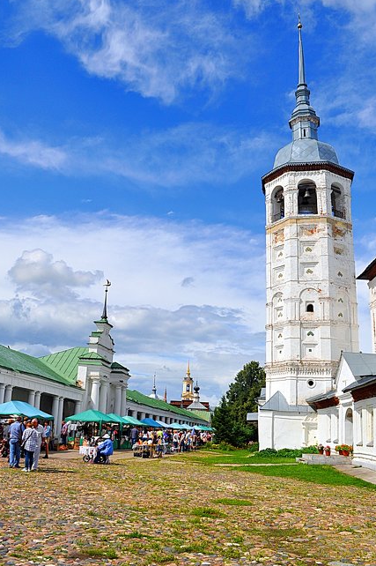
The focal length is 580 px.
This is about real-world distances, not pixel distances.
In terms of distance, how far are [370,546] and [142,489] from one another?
306 inches

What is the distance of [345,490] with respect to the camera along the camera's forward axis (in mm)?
18240

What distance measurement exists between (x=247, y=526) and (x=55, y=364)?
43.3 metres

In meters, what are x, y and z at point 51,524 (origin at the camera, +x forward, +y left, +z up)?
(9.66, 2.27, -3.99)

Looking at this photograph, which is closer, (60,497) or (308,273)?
(60,497)

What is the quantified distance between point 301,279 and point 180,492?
3372 cm

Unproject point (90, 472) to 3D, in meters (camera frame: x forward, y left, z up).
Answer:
(20.02, 3.37, -6.53)

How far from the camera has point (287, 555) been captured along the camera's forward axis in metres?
8.34

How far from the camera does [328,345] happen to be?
45.6 m

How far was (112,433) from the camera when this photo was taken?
130ft

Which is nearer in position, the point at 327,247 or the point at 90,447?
the point at 90,447

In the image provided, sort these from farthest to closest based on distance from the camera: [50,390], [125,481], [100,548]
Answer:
[50,390] → [125,481] → [100,548]

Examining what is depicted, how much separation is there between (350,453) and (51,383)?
72.6 ft

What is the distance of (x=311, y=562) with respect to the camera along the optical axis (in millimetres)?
7987

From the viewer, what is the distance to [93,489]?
589 inches

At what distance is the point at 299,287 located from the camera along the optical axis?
47.3m

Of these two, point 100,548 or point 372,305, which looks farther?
point 372,305

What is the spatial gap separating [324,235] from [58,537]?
1631 inches

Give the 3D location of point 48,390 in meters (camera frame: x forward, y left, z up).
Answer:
(42.37, 10.22, -7.91)

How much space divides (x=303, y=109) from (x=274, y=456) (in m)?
32.0

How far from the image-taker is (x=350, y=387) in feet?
96.4

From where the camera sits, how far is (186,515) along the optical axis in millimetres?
11526

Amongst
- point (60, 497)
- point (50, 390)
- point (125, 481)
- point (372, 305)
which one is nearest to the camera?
point (60, 497)
